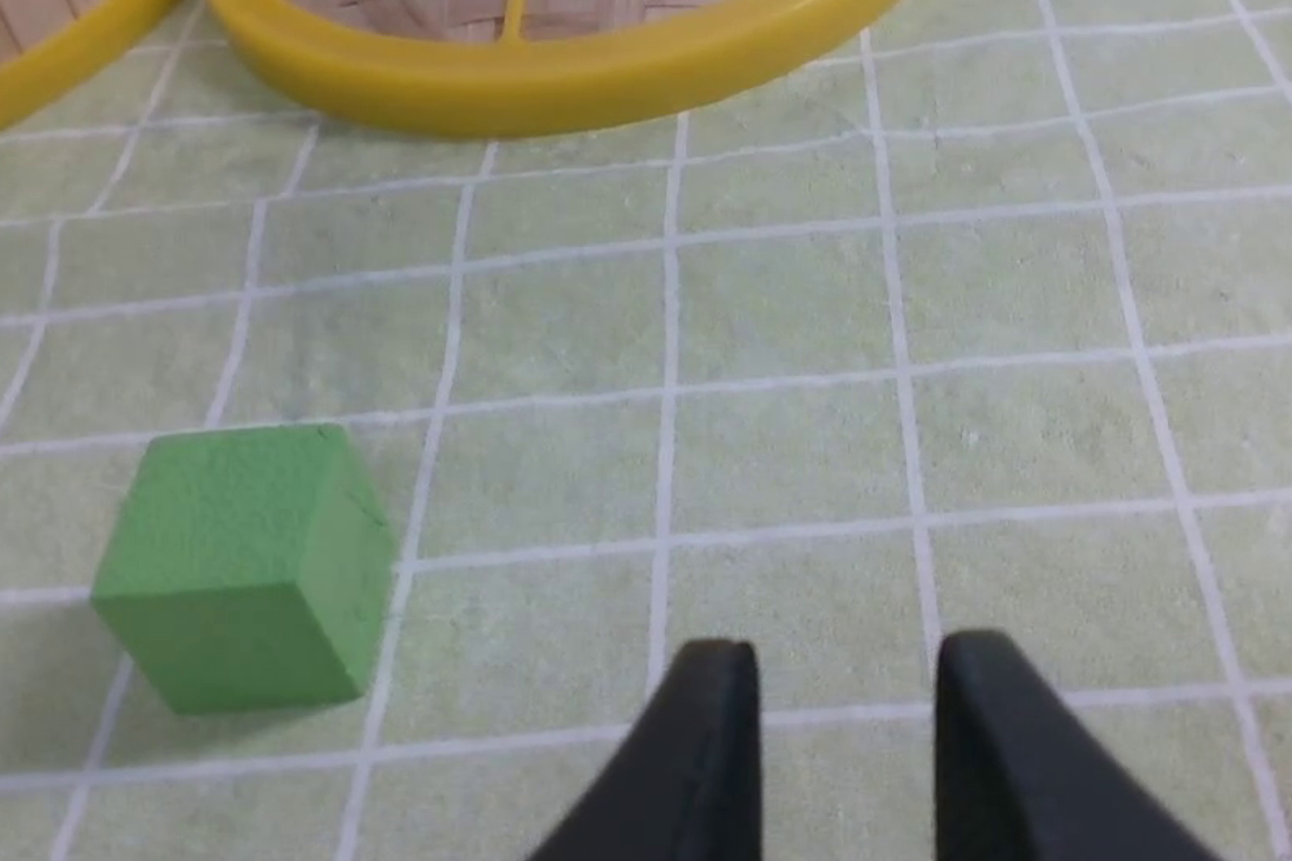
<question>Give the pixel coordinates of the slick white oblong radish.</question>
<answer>not in view</answer>
<question>Point to a green cube, then give the depth in millimetres.</question>
<answer>column 244, row 567, 237 millimeters</answer>
